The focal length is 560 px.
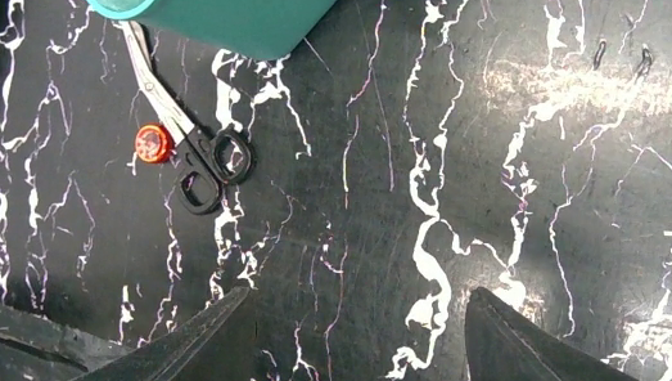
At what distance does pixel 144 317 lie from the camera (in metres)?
0.395

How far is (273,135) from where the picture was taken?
0.350 meters

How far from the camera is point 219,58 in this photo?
0.363 meters

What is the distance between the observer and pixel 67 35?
1.353 feet

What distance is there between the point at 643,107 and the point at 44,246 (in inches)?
16.31

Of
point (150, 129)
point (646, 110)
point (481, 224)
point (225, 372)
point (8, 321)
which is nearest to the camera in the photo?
point (225, 372)

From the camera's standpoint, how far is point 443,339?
0.310 meters

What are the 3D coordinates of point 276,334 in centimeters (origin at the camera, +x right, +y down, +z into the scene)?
(-3.7, 9.2, 35.3)

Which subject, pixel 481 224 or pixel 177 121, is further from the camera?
pixel 177 121

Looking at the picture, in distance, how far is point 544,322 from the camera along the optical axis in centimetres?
28.8

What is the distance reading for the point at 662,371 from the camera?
0.265 meters

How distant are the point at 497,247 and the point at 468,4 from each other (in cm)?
13.1

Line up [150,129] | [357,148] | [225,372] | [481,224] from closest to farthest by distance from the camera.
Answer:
[225,372], [481,224], [357,148], [150,129]

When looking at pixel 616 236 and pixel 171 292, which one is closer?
pixel 616 236

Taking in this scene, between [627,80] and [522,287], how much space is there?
117 millimetres

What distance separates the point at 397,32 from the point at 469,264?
13.5cm

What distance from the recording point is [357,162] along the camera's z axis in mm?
328

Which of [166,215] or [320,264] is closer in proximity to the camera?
[320,264]

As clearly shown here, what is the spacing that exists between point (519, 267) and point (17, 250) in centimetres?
37.7

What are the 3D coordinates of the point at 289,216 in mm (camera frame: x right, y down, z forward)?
(-28, 17, 346)

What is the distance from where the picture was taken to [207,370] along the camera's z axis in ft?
0.341

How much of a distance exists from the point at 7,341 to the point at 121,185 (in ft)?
0.611

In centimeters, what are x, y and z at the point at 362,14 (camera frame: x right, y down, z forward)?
(1.6, -10.0, 32.4)
